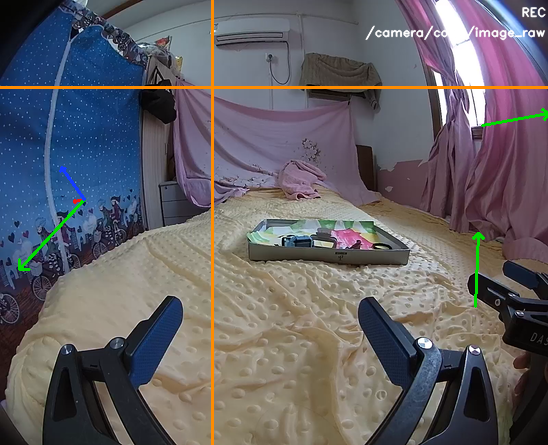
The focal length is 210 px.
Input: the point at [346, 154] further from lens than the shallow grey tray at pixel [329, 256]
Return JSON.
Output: {"result": true}
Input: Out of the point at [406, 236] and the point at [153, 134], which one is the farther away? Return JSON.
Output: {"result": "point at [153, 134]"}
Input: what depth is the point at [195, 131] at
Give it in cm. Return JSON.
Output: {"result_cm": 157}
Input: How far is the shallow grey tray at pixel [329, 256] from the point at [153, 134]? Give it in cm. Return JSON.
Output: {"result_cm": 156}
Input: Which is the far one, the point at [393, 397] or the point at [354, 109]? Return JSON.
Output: {"result": "point at [354, 109]"}
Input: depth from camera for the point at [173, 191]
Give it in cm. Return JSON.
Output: {"result_cm": 148}
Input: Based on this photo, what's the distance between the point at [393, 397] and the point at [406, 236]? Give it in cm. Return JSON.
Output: {"result_cm": 80}
